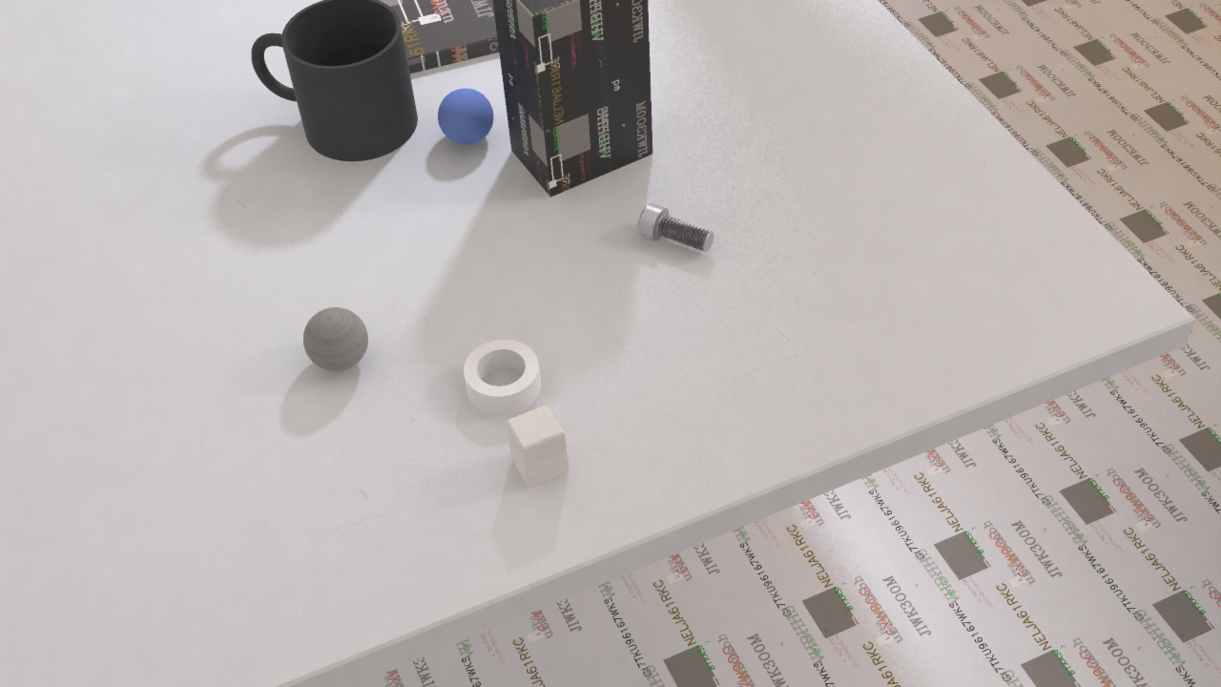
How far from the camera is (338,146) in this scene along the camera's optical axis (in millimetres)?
1135

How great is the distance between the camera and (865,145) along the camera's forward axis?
113.1cm

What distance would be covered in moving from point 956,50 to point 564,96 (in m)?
1.382

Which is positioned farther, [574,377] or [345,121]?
[345,121]

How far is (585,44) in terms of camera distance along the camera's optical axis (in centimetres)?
102.6

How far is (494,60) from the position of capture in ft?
4.006

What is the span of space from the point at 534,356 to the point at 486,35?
1.176ft

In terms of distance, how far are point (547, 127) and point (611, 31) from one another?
0.271 ft

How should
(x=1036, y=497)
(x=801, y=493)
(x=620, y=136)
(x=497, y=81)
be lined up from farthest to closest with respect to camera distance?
(x=1036, y=497)
(x=497, y=81)
(x=620, y=136)
(x=801, y=493)

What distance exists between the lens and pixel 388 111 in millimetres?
1124

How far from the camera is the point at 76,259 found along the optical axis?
3.567ft

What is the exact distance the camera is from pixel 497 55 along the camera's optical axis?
1225 millimetres

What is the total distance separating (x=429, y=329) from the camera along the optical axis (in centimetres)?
102.4

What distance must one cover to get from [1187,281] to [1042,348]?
106.0cm

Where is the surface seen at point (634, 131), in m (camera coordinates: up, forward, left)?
(0.158, 1.107, -0.018)

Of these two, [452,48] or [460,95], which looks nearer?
[460,95]

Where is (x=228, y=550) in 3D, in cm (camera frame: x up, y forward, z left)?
(-12.6, 91.0, 23.4)

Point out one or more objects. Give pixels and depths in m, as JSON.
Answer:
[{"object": "ball", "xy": [335, 339], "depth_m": 0.972}]
